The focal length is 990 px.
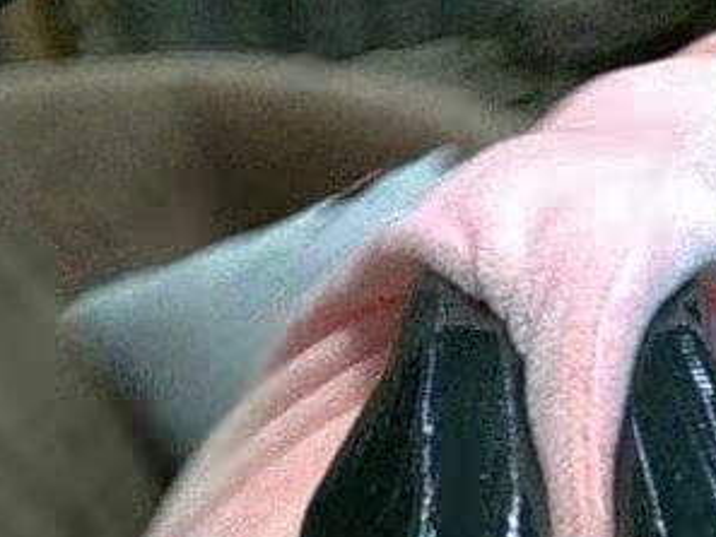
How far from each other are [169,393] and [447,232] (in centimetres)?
53.1

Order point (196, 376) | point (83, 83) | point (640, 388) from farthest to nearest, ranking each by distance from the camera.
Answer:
point (83, 83)
point (196, 376)
point (640, 388)

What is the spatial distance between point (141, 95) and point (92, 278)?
6.77 inches

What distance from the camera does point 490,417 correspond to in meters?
0.069

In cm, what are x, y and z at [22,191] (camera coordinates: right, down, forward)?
(-21.9, -5.1, 67.1)

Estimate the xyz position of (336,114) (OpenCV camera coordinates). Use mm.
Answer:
(-17, -124, 795)

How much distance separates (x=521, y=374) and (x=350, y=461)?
1.4cm

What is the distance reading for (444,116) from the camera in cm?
80.9

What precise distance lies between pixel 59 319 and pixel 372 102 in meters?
0.304

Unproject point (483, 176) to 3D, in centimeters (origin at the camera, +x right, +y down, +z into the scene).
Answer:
(1.3, -0.9, 9.9)

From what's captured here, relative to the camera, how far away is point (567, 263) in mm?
79

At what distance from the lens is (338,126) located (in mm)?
791

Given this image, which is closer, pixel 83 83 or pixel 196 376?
pixel 196 376

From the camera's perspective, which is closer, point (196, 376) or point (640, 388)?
point (640, 388)

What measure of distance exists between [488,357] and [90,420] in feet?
1.963

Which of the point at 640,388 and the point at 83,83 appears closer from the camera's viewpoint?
the point at 640,388

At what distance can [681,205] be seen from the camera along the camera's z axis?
3.45 inches

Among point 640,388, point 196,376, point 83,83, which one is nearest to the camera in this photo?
point 640,388

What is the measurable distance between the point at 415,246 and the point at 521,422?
0.085 feet

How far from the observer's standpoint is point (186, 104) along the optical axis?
30.87 inches

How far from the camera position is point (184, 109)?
0.780 m

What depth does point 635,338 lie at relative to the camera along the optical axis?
7.4cm

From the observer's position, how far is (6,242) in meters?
0.646
